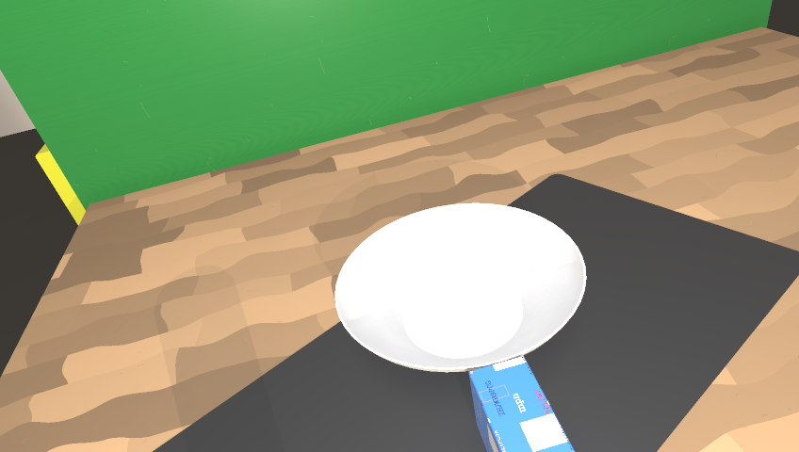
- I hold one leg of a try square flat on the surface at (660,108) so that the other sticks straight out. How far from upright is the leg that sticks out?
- 0°.
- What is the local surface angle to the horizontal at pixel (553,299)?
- 41°.
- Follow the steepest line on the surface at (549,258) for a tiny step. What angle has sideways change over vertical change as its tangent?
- 46°.
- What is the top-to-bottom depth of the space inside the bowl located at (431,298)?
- 2.2 inches.
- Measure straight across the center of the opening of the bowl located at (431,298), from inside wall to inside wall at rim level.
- 9.5 inches.
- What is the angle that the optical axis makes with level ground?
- 34°.
